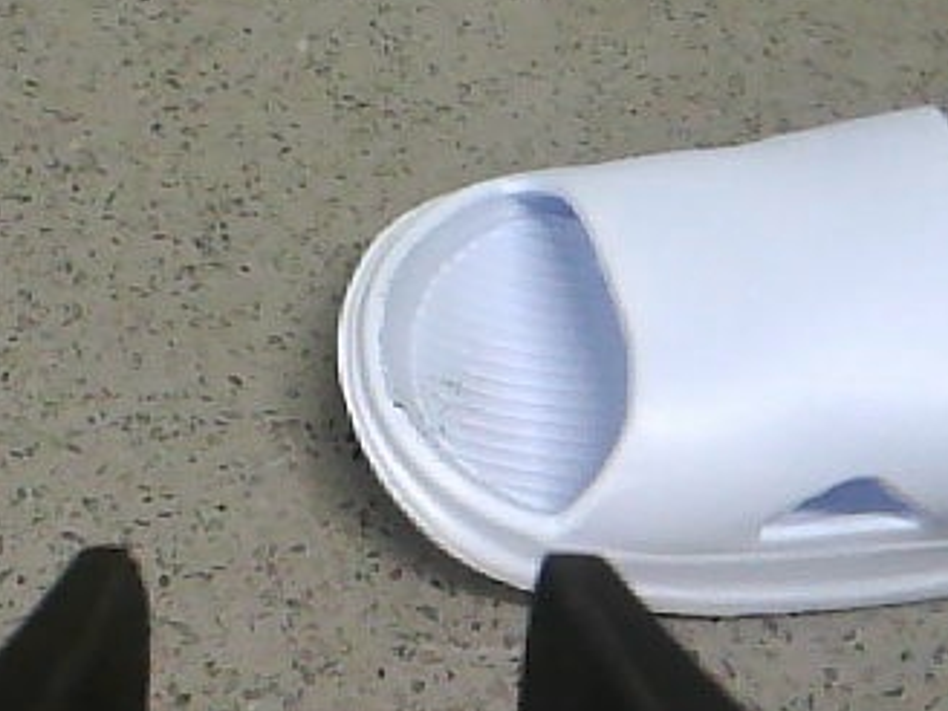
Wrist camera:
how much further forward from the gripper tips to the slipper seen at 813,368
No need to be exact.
~13 centimeters
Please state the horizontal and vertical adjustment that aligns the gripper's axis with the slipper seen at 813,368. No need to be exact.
right: 8 centimeters, then down: 4 centimeters
